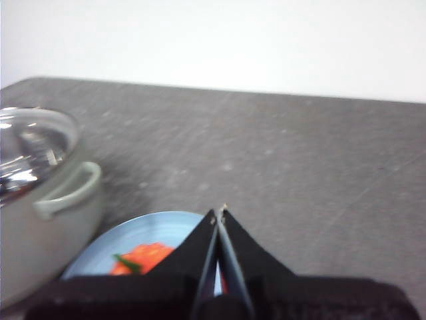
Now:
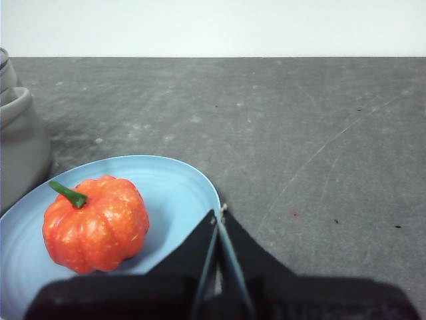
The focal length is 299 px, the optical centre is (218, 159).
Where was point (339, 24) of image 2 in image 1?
[369, 69]
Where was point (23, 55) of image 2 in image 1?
[71, 77]
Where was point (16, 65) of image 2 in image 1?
[66, 90]
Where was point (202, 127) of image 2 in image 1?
[234, 176]
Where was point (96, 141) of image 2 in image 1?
[140, 185]
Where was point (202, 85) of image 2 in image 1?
[234, 126]
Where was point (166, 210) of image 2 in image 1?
hidden
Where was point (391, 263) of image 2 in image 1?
out of view
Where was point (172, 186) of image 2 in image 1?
hidden
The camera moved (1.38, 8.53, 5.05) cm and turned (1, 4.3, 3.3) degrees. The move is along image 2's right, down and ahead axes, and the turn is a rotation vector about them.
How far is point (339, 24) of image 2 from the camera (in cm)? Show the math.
Match in image 1: (369, 69)
Lens distortion: small
With the camera's turn undone = (369, 69) rotated by (-1, -4.3, -3.3) degrees = (336, 70)
Disparity in y = 70 − 24 = 46 px
Pixels from centre = 70 − 159 = -89 px
Depth = (focal length × move down − pixels from centre × move ahead) ÷ disparity = (299 × 8.53 − (-89) × 5.05) ÷ 46 = (2550.47 − (-449.45)) ÷ 46 = 2999.92 ÷ 46 = 65.2 cm
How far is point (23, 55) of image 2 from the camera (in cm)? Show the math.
Match in image 1: (71, 77)
Lens distortion: small
With the camera's turn undone = (71, 77) rotated by (-1, -4.3, -3.3) degrees = (38, 89)
Disparity in y = 89 − 55 = 34 px
Pixels from centre = 89 − 159 = -70 px
Depth = (focal length × move down − pixels from centre × move ahead) ÷ disparity = (299 × 8.53 − (-70) × 5.05) ÷ 34 = (2550.47 − (-353.5)) ÷ 34 = 2903.97 ÷ 34 = 85.4 cm
